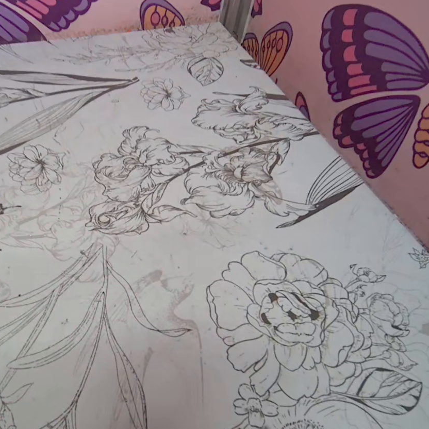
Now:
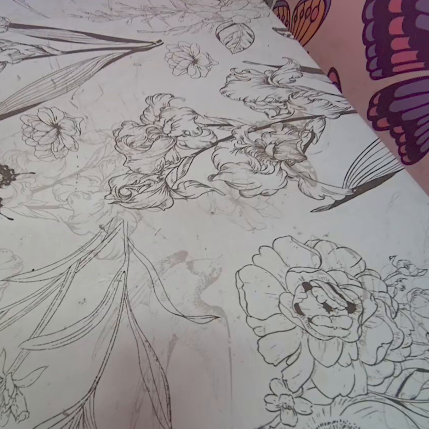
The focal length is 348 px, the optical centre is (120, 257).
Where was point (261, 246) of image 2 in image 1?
[230, 262]
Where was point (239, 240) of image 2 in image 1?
[210, 257]
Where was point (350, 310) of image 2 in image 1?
[314, 316]
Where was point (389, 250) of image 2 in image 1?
[349, 260]
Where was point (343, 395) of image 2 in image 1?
[307, 396]
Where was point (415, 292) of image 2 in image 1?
[374, 297]
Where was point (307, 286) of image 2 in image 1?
[273, 297]
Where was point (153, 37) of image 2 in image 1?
[130, 75]
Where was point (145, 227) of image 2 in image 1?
[123, 250]
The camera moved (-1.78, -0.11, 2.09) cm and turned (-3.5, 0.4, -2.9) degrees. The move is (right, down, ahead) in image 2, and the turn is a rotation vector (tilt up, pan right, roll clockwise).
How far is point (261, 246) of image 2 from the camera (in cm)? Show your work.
Same point in image 1: (230, 262)
Lens distortion: small
With the camera's turn undone = (230, 262) rotated by (3.5, -0.4, 2.9) degrees = (228, 246)
Disparity in x = 228 − 261 = -33 px
Pixels from centre = 228 − 120 = 108 px
Depth = (focal length × move right − pixels from centre × move ahead) ÷ disparity = (348 × (-1.78) − 108 × 2.09) ÷ (-33) = (-619.44 − 225.72) ÷ (-33) = -845.16 ÷ (-33) = 25.6 cm
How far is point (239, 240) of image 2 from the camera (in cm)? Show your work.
Same point in image 1: (210, 257)
Lens distortion: small
With the camera's turn undone = (210, 257) rotated by (3.5, -0.4, 2.9) degrees = (208, 240)
Disparity in x = 208 − 239 = -31 px
Pixels from centre = 208 − 120 = 88 px
Depth = (focal length × move right − pixels from centre × move ahead) ÷ disparity = (348 × (-1.78) − 88 × 2.09) ÷ (-31) = (-619.44 − 183.92) ÷ (-31) = -803.36 ÷ (-31) = 25.9 cm
